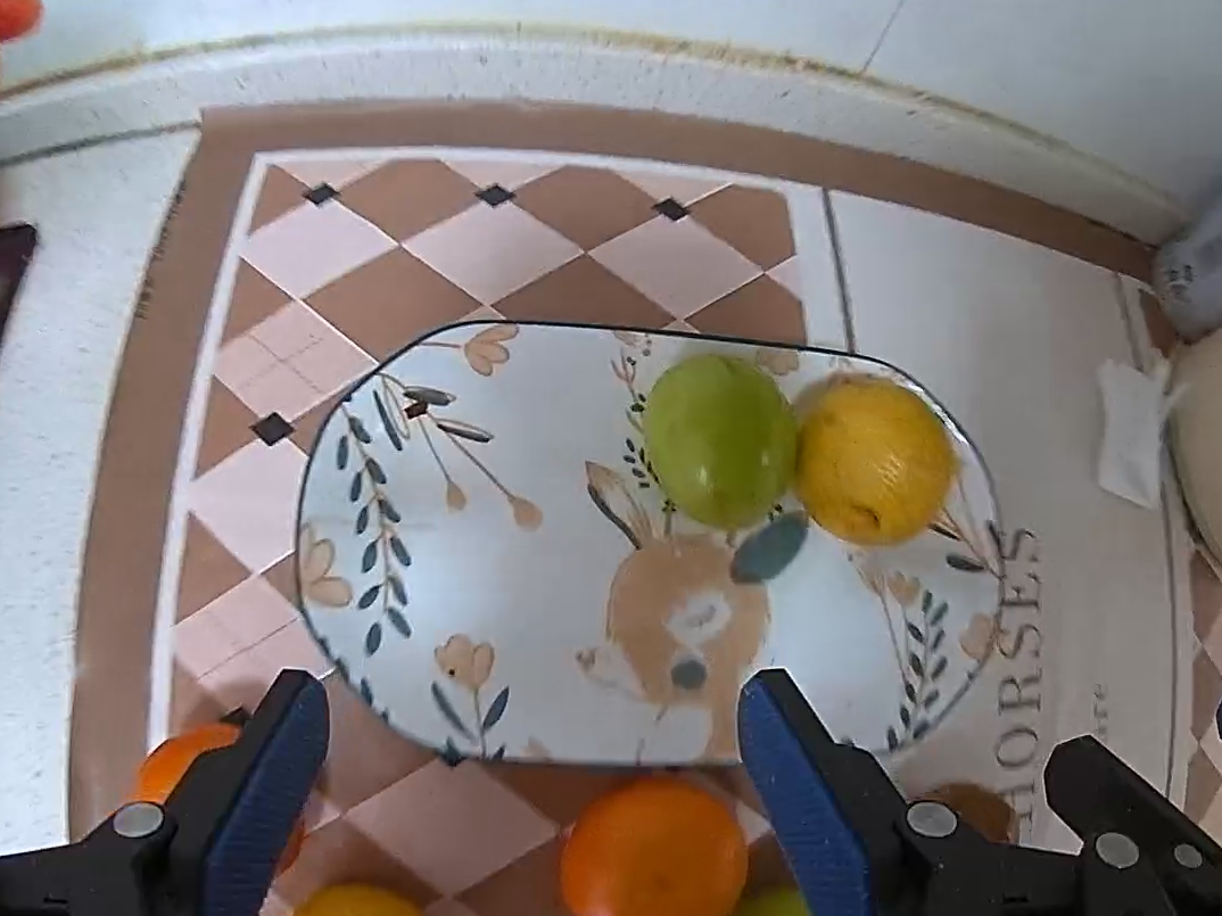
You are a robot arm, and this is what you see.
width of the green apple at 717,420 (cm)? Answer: About 5.2 cm
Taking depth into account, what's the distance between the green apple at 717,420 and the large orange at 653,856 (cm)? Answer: About 14.3 cm
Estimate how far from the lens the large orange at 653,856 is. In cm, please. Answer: About 19.8 cm
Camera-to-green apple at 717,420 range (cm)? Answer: About 22.2 cm
